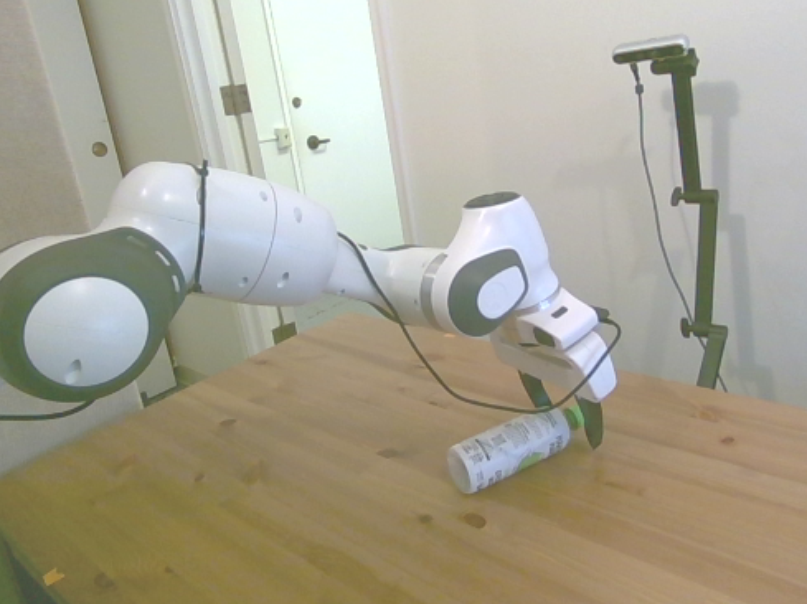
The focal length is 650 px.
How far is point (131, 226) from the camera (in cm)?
47.0
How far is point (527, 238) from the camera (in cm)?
73.2
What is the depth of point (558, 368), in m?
0.779
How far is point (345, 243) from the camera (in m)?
0.711
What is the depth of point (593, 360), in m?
0.731
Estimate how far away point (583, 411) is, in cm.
79.5
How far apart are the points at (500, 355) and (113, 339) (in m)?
0.574
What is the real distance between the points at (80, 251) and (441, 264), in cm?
37.0
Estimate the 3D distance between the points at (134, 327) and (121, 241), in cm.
6.2
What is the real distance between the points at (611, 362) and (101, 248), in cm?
54.1
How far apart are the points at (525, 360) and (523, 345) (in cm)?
5.2
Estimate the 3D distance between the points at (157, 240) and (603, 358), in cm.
48.9
